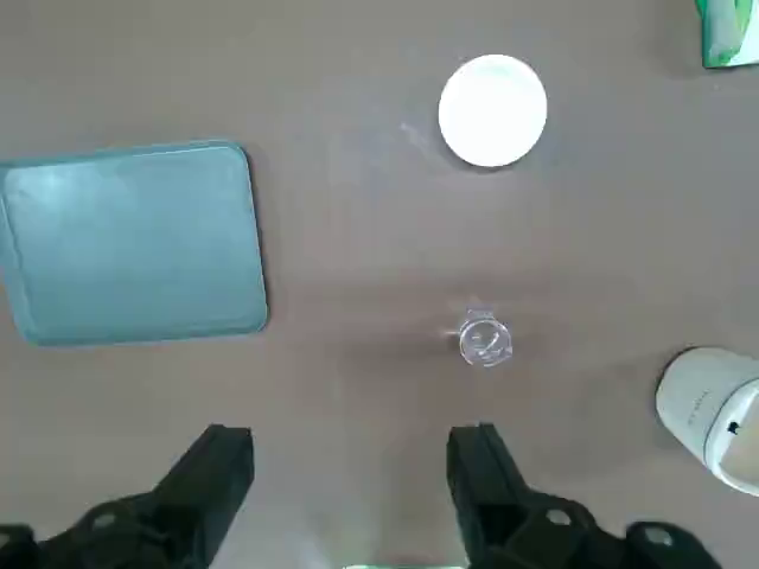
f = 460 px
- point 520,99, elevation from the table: 0.020 m
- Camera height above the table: 0.587 m
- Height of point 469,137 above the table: 0.025 m
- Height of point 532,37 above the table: 0.000 m
